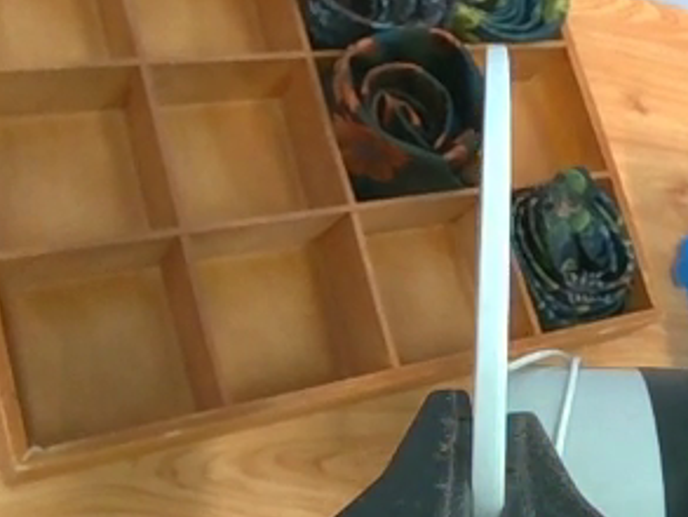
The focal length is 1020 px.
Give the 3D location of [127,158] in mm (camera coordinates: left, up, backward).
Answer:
(104, 49, -522)

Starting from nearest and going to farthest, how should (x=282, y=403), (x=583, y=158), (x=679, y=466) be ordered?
(x=679, y=466), (x=282, y=403), (x=583, y=158)

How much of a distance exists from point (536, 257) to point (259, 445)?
0.17 metres

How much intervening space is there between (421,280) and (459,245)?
33 mm

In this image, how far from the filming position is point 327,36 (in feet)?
1.74

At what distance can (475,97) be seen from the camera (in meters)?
0.54

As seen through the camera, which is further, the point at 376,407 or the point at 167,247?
the point at 376,407

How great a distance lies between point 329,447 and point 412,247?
12.2 centimetres

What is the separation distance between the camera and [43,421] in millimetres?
465

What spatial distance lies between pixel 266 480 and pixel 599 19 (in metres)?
0.39

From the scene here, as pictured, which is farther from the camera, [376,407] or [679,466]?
[376,407]

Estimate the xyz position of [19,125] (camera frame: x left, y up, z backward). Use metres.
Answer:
(0.150, 0.062, -0.508)

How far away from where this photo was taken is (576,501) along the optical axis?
0.330ft

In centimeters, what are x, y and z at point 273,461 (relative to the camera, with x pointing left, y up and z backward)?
(3.3, -9.9, -50.0)

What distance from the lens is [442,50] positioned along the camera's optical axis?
0.54 meters

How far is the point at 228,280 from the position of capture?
51.9 centimetres

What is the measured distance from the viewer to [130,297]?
19.61 inches

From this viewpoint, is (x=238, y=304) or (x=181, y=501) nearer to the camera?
(x=181, y=501)

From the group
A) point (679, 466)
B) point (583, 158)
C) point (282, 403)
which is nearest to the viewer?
point (679, 466)

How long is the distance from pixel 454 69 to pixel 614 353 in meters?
0.20

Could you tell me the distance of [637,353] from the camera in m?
0.60

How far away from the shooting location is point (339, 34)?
527mm

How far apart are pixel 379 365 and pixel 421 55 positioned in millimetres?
165
